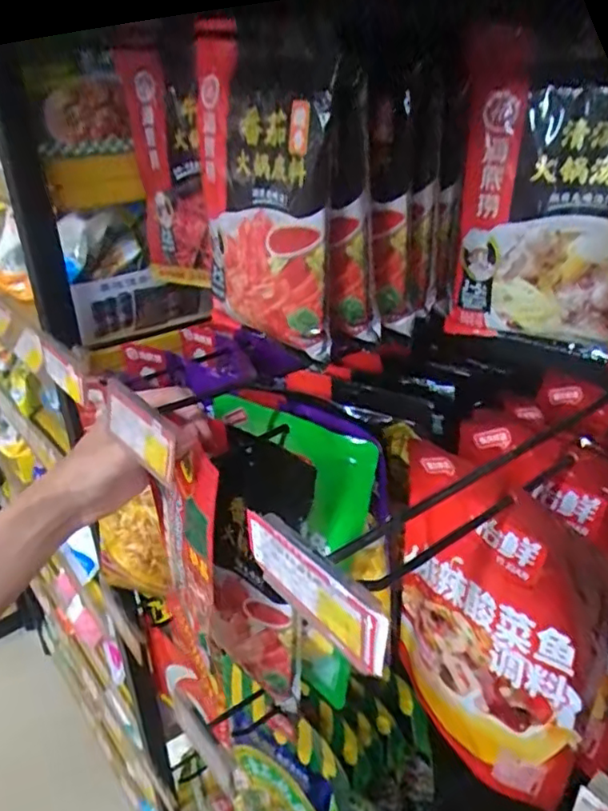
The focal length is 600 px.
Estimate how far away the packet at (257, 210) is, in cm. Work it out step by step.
Edges: (289, 17), (287, 344)
Physical size ≈ 25.6 cm
Apparent size = sqrt((289 - 287)^2 + (344 - 17)^2) = 327 px
Depth = focal length * physical size / apparent size = 600 * 25.6 / 327 = 47.0 cm
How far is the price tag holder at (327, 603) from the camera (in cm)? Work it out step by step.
Edges: (246, 517), (387, 653)
Physical size ≈ 9.6 cm
Apparent size = sqrt((387 - 246)^2 + (653 - 517)^2) = 196 px
Depth = focal length * physical size / apparent size = 600 * 9.6 / 196 = 29.4 cm
